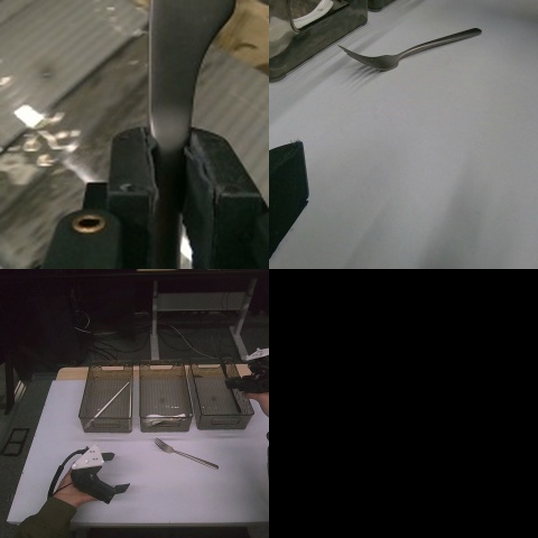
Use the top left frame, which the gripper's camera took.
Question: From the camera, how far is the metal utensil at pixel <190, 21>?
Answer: around 9.0 cm

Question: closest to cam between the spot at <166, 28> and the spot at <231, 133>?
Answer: the spot at <166, 28>

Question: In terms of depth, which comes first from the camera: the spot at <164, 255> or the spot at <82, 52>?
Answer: the spot at <164, 255>

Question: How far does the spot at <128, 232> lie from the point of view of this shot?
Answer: around 7.3 cm

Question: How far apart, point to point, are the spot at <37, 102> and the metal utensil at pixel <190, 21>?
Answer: around 23.4 cm

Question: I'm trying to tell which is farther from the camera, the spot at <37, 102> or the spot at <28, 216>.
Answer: the spot at <37, 102>

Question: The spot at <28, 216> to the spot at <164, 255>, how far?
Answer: around 12.2 cm

